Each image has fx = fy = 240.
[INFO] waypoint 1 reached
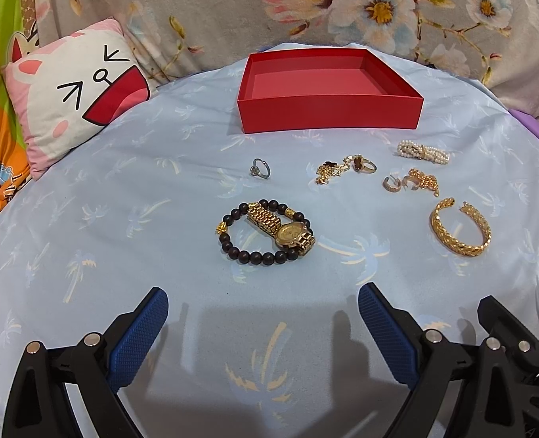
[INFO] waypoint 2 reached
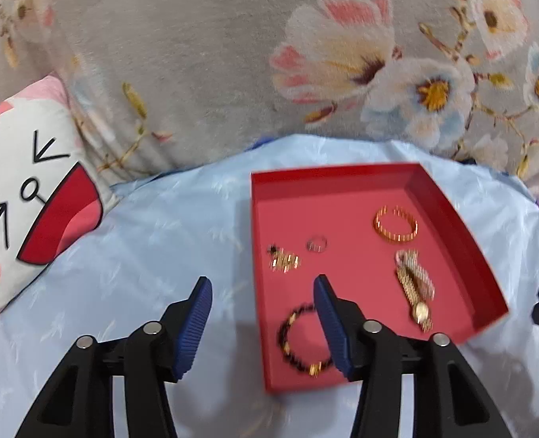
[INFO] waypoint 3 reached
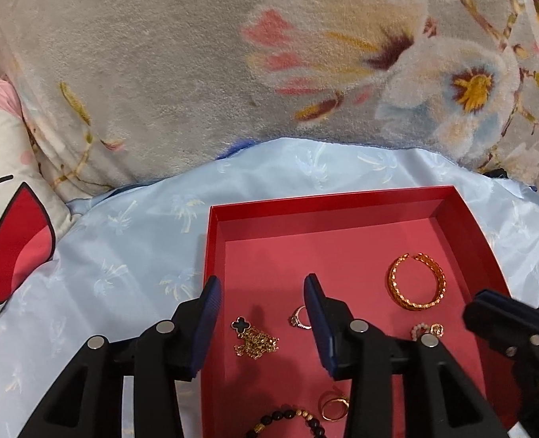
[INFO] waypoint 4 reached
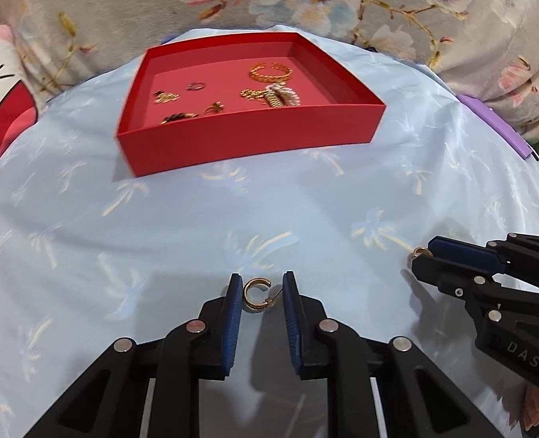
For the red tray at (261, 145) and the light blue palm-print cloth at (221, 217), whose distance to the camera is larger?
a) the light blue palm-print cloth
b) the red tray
b) the red tray
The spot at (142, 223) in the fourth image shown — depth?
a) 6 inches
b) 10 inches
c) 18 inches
a) 6 inches
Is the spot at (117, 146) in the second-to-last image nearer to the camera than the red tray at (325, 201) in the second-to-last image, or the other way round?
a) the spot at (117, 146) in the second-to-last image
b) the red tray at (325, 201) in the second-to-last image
b) the red tray at (325, 201) in the second-to-last image
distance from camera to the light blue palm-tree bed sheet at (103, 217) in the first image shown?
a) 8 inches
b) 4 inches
a) 8 inches
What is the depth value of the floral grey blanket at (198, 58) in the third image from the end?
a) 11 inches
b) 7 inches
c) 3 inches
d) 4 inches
a) 11 inches
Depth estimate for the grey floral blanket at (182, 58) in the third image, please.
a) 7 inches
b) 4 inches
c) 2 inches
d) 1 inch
a) 7 inches
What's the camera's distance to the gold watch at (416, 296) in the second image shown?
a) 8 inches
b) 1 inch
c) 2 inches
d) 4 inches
a) 8 inches
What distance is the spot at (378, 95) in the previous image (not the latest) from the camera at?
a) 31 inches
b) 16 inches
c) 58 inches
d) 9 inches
d) 9 inches
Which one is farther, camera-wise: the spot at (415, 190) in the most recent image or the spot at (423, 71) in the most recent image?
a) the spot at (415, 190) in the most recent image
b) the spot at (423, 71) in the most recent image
b) the spot at (423, 71) in the most recent image
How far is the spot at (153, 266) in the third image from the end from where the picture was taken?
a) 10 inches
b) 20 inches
a) 10 inches
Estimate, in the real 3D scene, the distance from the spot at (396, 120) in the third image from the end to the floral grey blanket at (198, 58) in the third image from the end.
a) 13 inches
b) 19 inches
a) 13 inches
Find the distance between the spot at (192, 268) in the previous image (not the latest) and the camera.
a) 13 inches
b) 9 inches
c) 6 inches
b) 9 inches
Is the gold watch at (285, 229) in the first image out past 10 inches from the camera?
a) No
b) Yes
a) No
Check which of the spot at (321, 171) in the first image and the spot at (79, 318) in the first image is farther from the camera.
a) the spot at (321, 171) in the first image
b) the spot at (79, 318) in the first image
a) the spot at (321, 171) in the first image
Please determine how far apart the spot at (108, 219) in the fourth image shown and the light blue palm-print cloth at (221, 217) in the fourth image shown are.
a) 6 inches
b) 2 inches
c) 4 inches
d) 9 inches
c) 4 inches
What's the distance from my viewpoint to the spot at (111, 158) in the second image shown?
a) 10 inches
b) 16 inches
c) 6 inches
b) 16 inches
